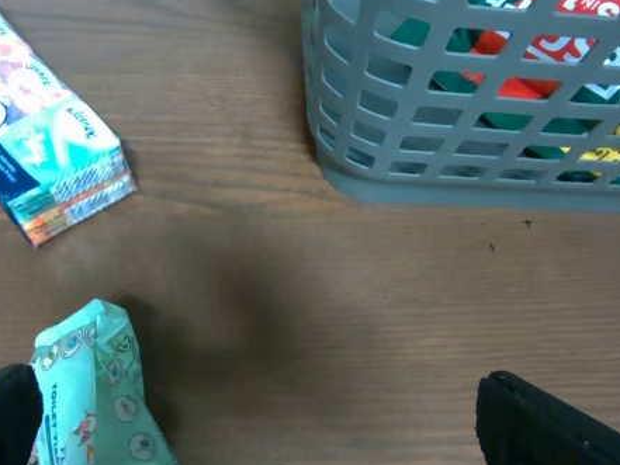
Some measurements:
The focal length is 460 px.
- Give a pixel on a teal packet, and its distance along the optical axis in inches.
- (94, 399), 7 inches
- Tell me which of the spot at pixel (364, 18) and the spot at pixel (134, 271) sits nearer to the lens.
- The spot at pixel (364, 18).
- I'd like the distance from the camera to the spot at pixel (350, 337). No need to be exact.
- 11 inches.
